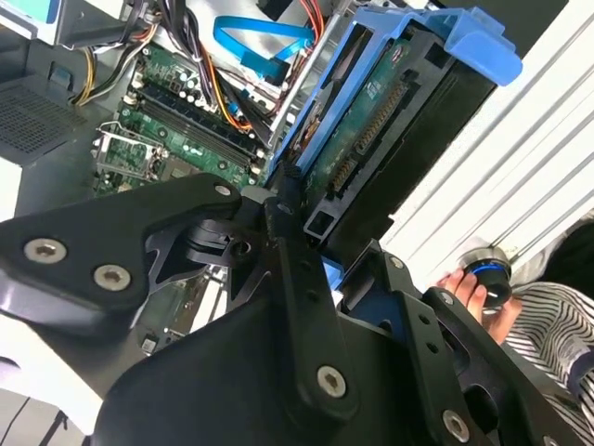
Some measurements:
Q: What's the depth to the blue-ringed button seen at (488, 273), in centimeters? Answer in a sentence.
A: Looking through the camera, the blue-ringed button seen at (488, 273) is about 46 centimeters away.
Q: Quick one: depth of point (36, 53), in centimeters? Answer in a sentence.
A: Looking through the camera, point (36, 53) is about 38 centimeters away.
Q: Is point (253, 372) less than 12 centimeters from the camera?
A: Yes
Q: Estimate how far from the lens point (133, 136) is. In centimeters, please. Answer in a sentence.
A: Looking through the camera, point (133, 136) is about 41 centimeters away.
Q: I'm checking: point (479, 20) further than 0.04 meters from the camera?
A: Yes
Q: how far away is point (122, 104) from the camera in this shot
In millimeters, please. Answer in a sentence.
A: In camera coordinates, point (122, 104) has a depth of 399 millimeters.
